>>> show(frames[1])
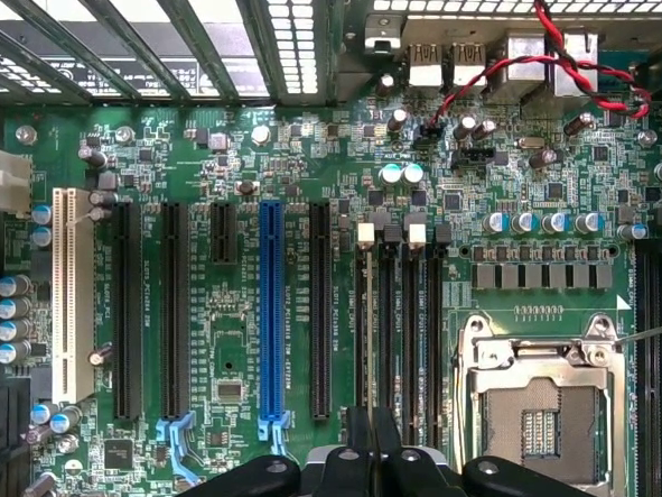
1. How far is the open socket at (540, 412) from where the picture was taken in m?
0.188 metres.
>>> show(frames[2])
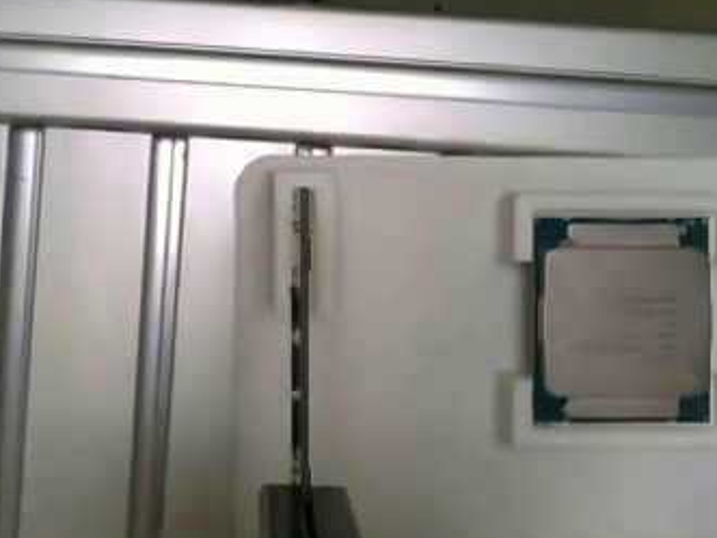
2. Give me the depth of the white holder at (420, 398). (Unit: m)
0.235 metres.
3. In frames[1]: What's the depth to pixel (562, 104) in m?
0.174 metres.
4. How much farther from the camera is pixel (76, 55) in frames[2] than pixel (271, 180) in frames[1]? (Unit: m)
0.033 metres.
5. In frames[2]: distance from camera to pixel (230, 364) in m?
0.234 metres.
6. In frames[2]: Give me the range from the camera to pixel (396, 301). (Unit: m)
0.233 metres.
